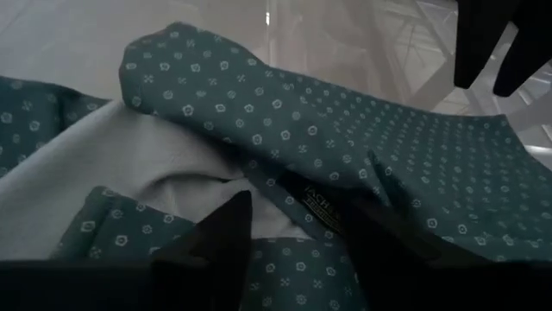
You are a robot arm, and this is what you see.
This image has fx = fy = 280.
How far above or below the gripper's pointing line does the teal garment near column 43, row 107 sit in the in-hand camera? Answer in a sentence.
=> Viewed through the wrist-mounted camera, the teal garment near column 43, row 107 is displaced vertically from the gripper's boresight by 37 mm up.
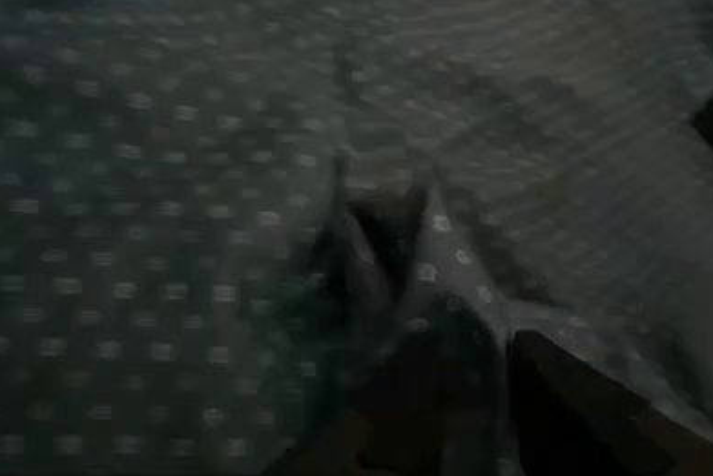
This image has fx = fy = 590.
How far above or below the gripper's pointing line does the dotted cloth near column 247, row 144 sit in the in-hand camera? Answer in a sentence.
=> Viewed through the wrist-mounted camera, the dotted cloth near column 247, row 144 is displaced vertically from the gripper's boresight by 28 mm up.
